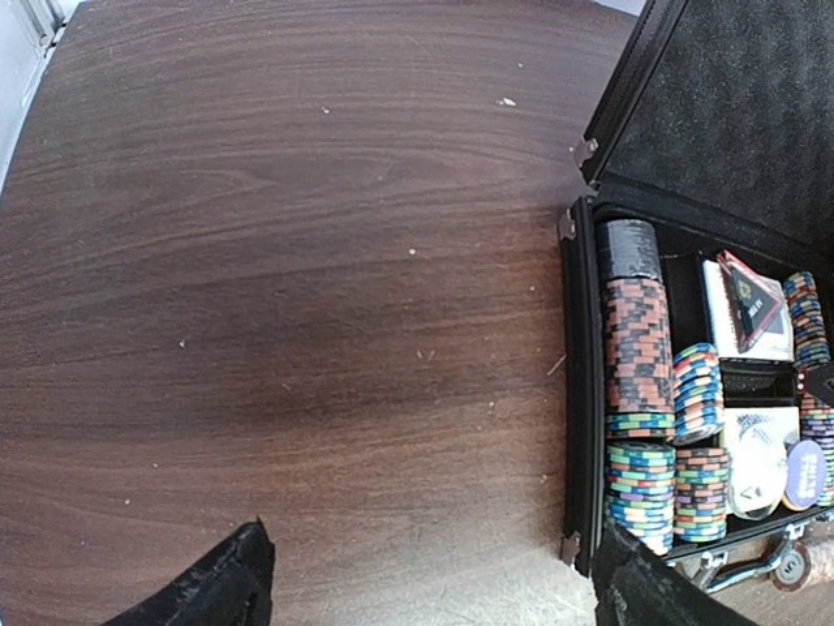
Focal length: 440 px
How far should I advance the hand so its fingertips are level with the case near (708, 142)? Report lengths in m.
about 0.174 m
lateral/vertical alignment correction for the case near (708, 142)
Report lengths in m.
right by 0.163 m; up by 0.100 m
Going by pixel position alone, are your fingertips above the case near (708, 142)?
no
